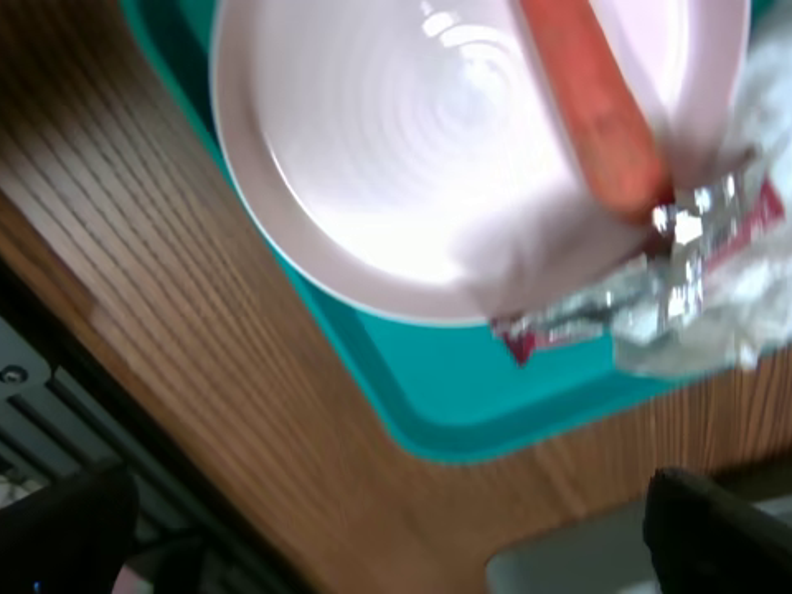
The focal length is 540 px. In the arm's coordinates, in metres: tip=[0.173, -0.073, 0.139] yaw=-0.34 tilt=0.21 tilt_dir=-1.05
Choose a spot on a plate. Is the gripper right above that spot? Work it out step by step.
Plate: at (396, 147)
Spot straight below the gripper: (334, 184)
Offset right in the image ~ 0.025 m
Offset up in the image ~ 0.013 m
Image right, in the arm's axes = (cos(yaw), sin(yaw)) = (cos(-0.34), sin(-0.34)) = (0.943, -0.333)
Image up, in the arm's axes = (-sin(yaw), cos(yaw)) = (0.333, 0.943)
Move = offset right * image right + offset up * image up = 0.025 * (0.943, -0.333) + 0.013 * (0.333, 0.943) = (0.028, 0.004) m
Target = tip + move = (0.173, -0.073) + (0.028, 0.004) = (0.201, -0.069) m
Length of the move = sqrt(0.028**2 + 0.004**2) = 0.028 m
Lined up (within 0.02 m)? 0.028 >= 0.02, so no
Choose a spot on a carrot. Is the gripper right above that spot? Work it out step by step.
Carrot: at (624, 165)
Spot straight below the gripper: (334, 184)
Offset right in the image ~ 0.102 m
Offset up in the image ~ 0.014 m
Image right, in the arm's axes = (cos(yaw), sin(yaw)) = (cos(-0.34), sin(-0.34)) = (0.943, -0.333)
Image up, in the arm's axes = (-sin(yaw), cos(yaw)) = (0.333, 0.943)
Move = offset right * image right + offset up * image up = 0.102 * (0.943, -0.333) + 0.014 * (0.333, 0.943) = (0.101, -0.021) m
Target = tip + move = (0.173, -0.073) + (0.101, -0.021) = (0.274, -0.094) m
Length of the move = sqrt(0.101**2 + (-0.021)**2) = 0.103 m
Lined up (within 0.02 m)? 0.103 >= 0.02, so no
